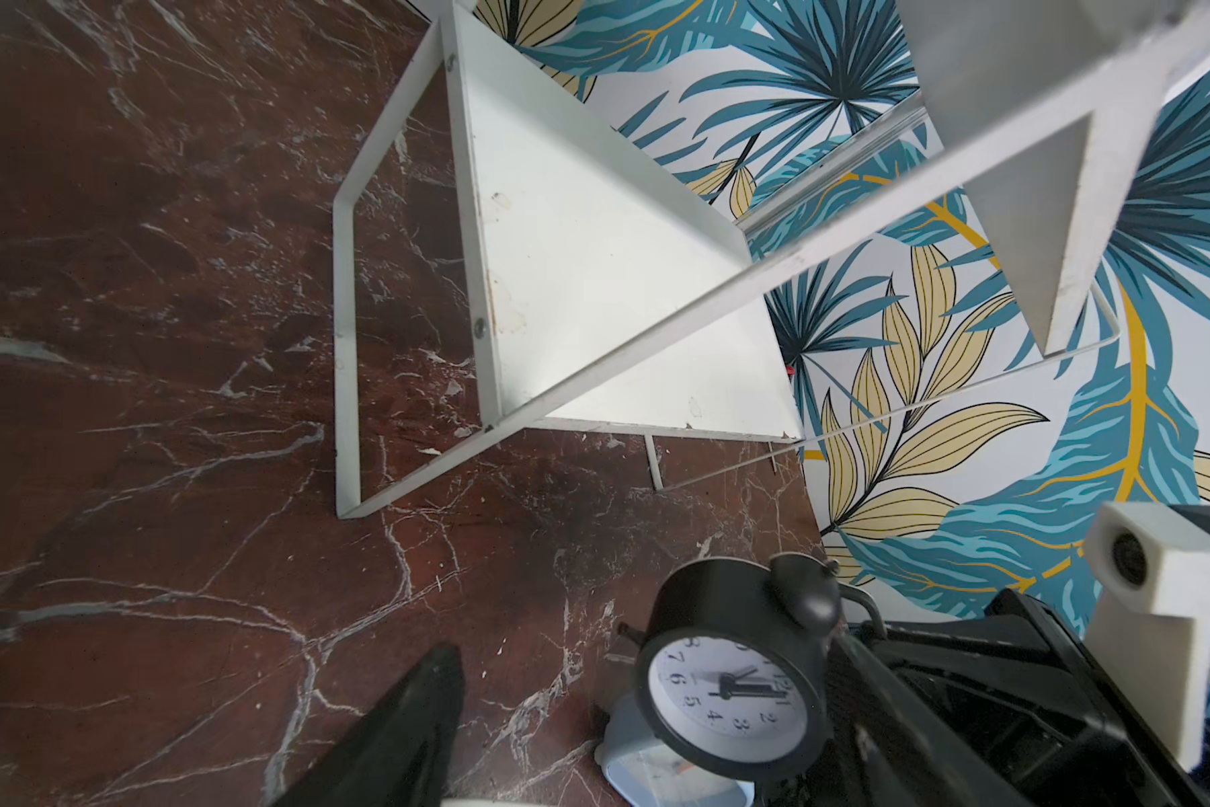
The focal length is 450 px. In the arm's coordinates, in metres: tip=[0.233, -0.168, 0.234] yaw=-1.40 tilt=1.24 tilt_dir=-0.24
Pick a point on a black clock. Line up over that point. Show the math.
Black clock: pixel (741, 620)
Spot straight below the gripper: (295, 690)
Error right in the image ≈ 0.100 m
Error up in the image ≈ 0.021 m
Image right, in the arm's axes = (cos(yaw), sin(yaw)) = (cos(-1.40), sin(-1.40)) = (0.170, -0.985)
Image up, in the arm's axes = (-sin(yaw), cos(yaw)) = (0.985, 0.170)
Move = error right × image right + error up × image up = 0.100 × (0.170, -0.985) + 0.021 × (0.985, 0.170) = (0.038, -0.095) m
Goal = tip + move = (0.233, -0.168) + (0.038, -0.095) = (0.271, -0.263) m
Length of the move = √(0.038² + (-0.095)²) = 0.102 m
Lined up before the move (within 0.02 m)? 0.102 ≥ 0.02, so no
